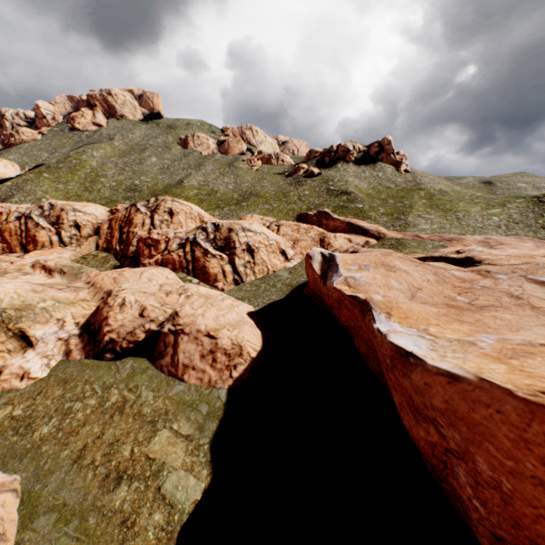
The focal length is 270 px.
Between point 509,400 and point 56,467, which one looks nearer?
point 509,400

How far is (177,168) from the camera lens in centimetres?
7988

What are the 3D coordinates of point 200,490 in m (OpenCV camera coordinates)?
(-3.39, 10.26, 12.85)

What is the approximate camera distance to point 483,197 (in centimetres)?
5200

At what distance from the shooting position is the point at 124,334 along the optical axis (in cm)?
2081

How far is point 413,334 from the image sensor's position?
11.1 m

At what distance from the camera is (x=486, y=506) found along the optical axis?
25.9 feet

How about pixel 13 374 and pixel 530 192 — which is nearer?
pixel 13 374

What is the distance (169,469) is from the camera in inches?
542

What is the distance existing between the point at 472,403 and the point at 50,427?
841 inches

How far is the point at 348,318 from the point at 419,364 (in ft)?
26.6

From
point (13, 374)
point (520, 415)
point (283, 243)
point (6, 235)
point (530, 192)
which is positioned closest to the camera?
point (520, 415)

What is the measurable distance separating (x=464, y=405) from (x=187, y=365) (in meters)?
16.5

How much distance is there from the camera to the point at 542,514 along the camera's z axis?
673 cm

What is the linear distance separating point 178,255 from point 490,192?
70.9 meters

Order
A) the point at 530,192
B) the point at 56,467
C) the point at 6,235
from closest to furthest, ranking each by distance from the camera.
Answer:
the point at 56,467, the point at 6,235, the point at 530,192

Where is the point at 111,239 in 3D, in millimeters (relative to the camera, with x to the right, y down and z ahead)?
(-23875, -4876, 40531)

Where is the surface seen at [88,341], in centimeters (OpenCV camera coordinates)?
(-1439, 538, 2138)

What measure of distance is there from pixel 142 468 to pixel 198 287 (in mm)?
14719

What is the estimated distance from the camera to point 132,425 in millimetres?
16141

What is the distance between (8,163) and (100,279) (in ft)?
221

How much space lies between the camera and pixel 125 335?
819 inches
